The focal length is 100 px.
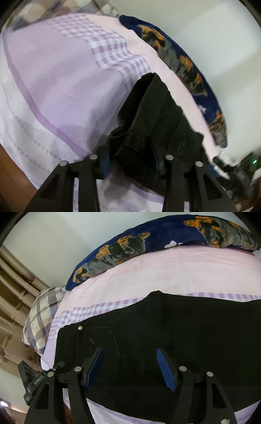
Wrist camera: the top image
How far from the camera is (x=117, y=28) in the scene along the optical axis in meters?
0.30

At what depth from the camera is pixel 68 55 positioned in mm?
127

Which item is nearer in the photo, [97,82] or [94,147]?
[94,147]

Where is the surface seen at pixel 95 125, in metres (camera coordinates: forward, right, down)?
(0.119, -0.043, 0.024)

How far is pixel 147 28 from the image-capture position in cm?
35.4

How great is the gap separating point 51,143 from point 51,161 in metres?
0.02

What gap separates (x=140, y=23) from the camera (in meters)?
0.35

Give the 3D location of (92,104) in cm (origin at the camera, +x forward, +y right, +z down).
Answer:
(12.6, -4.9, -0.2)

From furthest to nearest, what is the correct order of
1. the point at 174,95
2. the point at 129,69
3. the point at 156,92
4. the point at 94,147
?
the point at 174,95 > the point at 129,69 > the point at 156,92 > the point at 94,147

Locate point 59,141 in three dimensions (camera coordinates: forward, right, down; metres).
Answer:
(0.085, -0.075, 0.036)

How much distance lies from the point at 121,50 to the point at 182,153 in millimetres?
289

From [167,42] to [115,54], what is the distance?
29.4cm

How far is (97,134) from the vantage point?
4.60 inches

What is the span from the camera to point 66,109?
105 millimetres

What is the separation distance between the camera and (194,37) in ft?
1.27

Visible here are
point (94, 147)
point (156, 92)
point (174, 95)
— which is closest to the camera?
point (94, 147)

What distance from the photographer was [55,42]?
12.3 centimetres

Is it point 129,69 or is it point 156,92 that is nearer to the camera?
point 156,92

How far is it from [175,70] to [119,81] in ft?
1.18

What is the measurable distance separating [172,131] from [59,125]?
0.18 metres

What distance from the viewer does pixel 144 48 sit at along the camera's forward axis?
340mm

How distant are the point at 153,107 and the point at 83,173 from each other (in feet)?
0.39
